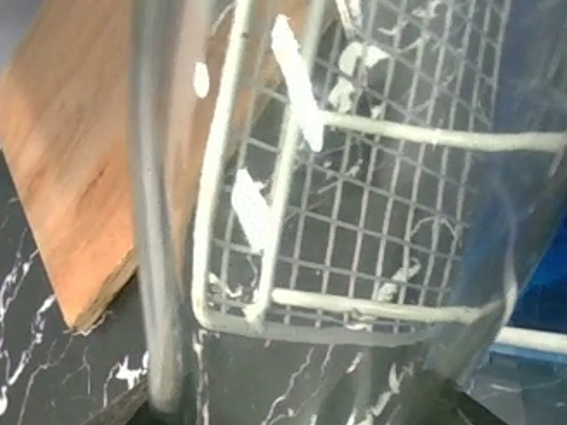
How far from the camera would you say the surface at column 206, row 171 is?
4.3 inches
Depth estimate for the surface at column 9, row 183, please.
21.2 inches
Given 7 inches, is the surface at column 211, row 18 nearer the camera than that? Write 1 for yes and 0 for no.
1
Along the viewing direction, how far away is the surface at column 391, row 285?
4.2 inches
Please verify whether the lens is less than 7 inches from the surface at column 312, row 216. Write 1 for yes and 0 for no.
1
